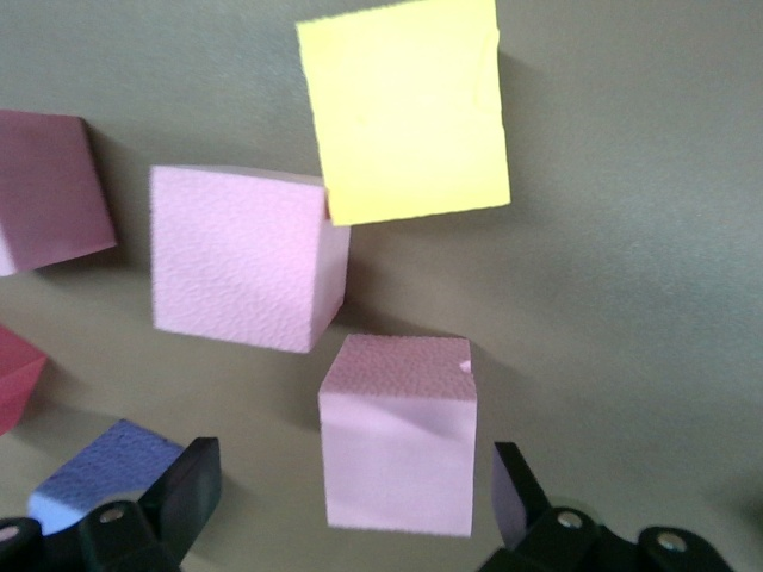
Seen from the camera, does reaching the purple block located at (54, 217) from its left put the hand between the yellow block located at (403, 86) and the purple block located at (54, 217)?
Answer:
no
To slide the yellow block located at (403, 86) horizontally in the image until it touches the salmon-pink foam cube located at (22, 362), which way does the yellow block located at (403, 86) move, left or right?
Answer:
left
Which way should the gripper move sideways to back away from the purple block located at (54, 217), right or left, from the camera's view?
Answer:
right
Should a gripper that must stay clear of the pink block located at (398, 396) avoid moving left from the salmon-pink foam cube located at (22, 362), as seen by the camera?
Answer:
no
Printing this photo line by line beginning at the top, would the pink block located at (398, 396) start printing earlier than the purple block located at (54, 217)?
Answer:
no
With y growing downward, would a filter keeping objects whose y is smaller than the y of the yellow block located at (403, 86) keep the purple block located at (54, 217)?
Answer:
no
